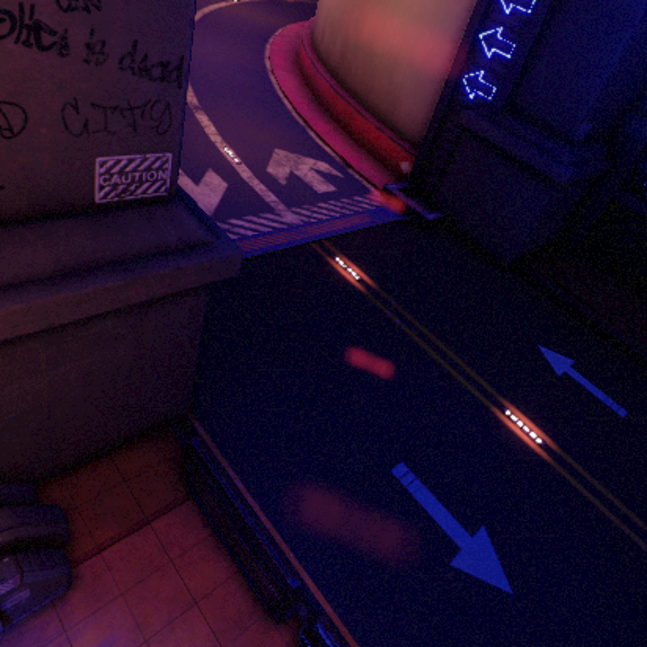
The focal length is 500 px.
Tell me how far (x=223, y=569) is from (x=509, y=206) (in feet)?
45.4

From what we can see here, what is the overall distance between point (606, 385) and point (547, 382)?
83.7 inches

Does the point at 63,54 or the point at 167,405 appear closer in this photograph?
the point at 63,54

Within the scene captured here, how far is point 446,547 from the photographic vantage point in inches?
370

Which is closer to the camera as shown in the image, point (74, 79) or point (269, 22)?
point (74, 79)

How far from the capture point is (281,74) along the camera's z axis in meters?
26.3

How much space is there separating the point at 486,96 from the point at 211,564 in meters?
15.8

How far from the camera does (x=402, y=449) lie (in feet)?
35.1

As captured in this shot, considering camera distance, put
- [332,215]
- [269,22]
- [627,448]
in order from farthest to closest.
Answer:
[269,22]
[332,215]
[627,448]

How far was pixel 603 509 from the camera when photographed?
424 inches

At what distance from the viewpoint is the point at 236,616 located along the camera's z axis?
7.78 m

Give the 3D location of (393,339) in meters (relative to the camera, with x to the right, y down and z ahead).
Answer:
(1.89, 0.37, 13.12)

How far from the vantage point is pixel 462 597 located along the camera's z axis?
28.9 ft

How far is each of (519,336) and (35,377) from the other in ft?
40.0

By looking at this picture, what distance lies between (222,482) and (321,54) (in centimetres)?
2461

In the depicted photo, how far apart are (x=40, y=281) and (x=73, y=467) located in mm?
3958

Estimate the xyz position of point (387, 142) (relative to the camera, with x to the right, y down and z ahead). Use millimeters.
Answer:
(2737, -7726, 20376)

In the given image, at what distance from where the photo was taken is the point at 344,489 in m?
9.77

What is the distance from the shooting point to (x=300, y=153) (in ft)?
65.7

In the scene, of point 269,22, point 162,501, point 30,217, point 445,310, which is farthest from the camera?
point 269,22

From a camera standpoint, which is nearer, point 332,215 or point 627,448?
point 627,448

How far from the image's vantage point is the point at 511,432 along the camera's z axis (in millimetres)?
11753

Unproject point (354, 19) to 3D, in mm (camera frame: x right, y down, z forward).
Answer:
(1446, -14149, 21918)
